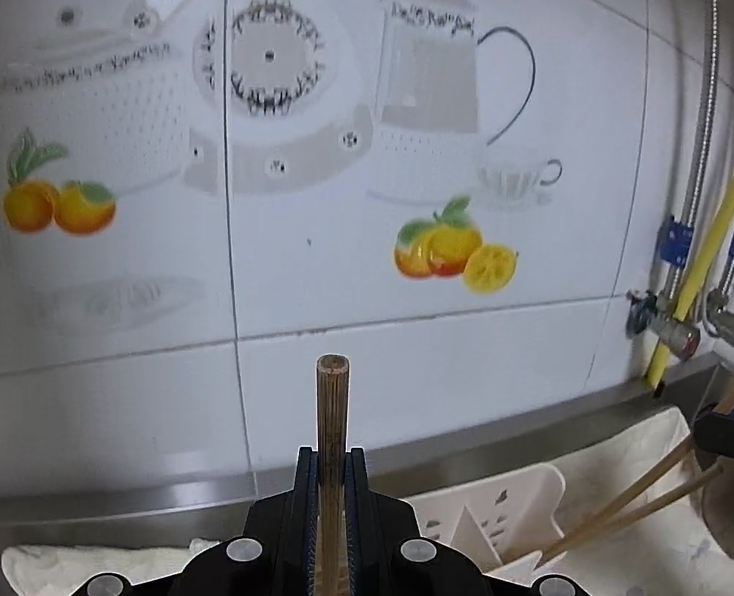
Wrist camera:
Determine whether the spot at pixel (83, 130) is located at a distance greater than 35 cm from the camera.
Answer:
no
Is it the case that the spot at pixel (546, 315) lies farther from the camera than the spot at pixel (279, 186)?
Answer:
yes
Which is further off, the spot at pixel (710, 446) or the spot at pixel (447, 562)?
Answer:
the spot at pixel (710, 446)
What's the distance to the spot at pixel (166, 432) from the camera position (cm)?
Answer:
26.6 cm
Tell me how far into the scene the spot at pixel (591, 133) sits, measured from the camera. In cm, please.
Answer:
29.7 cm
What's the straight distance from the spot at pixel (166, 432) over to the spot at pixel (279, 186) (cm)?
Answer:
17.3 cm
